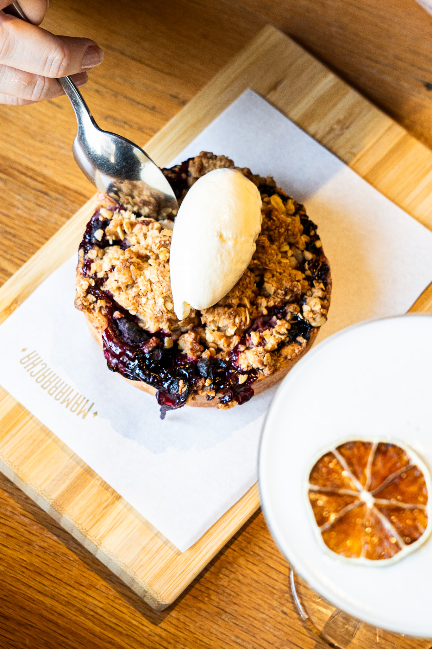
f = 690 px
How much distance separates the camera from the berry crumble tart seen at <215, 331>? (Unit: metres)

0.297 m.

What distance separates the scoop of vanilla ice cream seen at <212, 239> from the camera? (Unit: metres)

Depth: 0.281 m.

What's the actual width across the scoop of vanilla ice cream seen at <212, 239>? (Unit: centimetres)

About 3.4 cm.

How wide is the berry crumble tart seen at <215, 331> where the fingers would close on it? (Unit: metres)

Probably around 0.110 m.

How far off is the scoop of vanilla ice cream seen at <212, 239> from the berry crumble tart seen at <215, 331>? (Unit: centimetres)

Around 4.1 cm, point to point.

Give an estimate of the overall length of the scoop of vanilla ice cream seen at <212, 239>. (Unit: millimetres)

I make the scoop of vanilla ice cream seen at <212, 239> about 65 mm.

